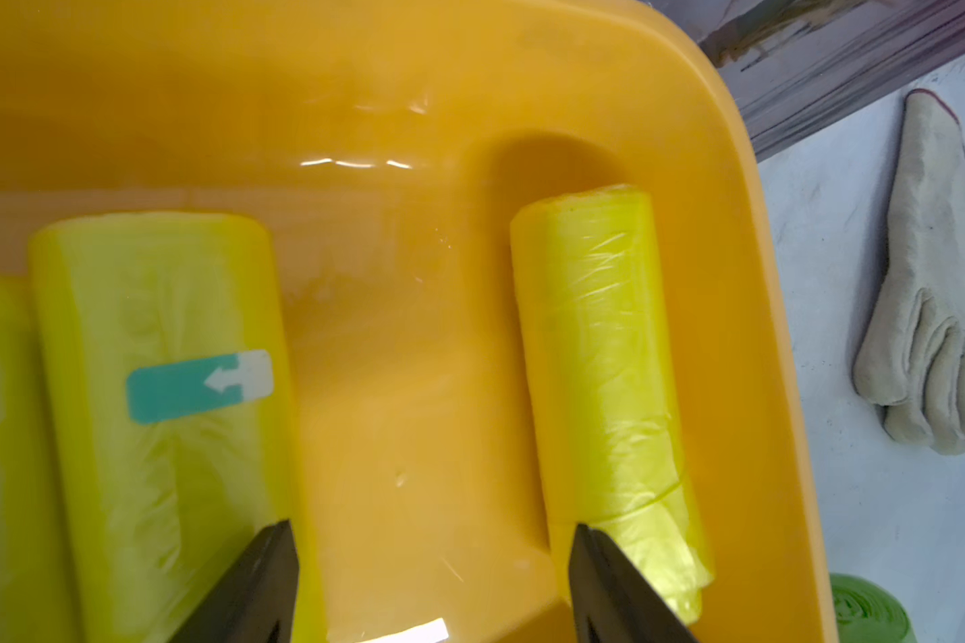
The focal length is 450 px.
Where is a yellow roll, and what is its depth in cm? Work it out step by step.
Pixel: (588, 272)
Endpoints: (535, 424), (675, 401)
Span in the image = sqrt((675 - 535)^2 + (424 - 401)^2) = 142 px
True span: about 4.6 cm
Depth = focal length * true span / span in the image = 450 * 4.6 / 142 = 14.6 cm
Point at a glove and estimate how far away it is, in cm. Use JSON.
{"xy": [925, 350], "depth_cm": 29.4}
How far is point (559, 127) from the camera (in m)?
0.166
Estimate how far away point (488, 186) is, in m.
0.178
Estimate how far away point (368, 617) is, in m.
0.146
